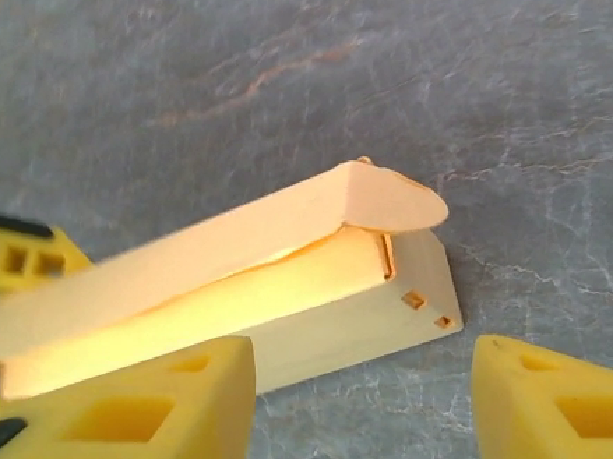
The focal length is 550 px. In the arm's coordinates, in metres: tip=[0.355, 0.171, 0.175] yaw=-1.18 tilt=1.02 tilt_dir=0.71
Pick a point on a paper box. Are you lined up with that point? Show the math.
Paper box: at (259, 295)
Where the gripper would land if lowered straight down: (545, 406)
Error right in the picture: about -0.057 m
Error up in the picture: about 0.028 m
Picture right, in the arm's axes = (cos(yaw), sin(yaw)) = (cos(-1.18), sin(-1.18)) = (0.381, -0.925)
Picture up, in the arm's axes = (-sin(yaw), cos(yaw)) = (0.925, 0.381)
Move = error right * picture right + error up * picture up = -0.057 * (0.381, -0.925) + 0.028 * (0.925, 0.381) = (0.004, 0.063) m
New position = tip + move = (0.355, 0.171) + (0.004, 0.063) = (0.359, 0.234) m
Length of the move = sqrt(0.004^2 + 0.063^2) = 0.063 m
Lined up (within 0.02 m)? 0.063 >= 0.02, so no
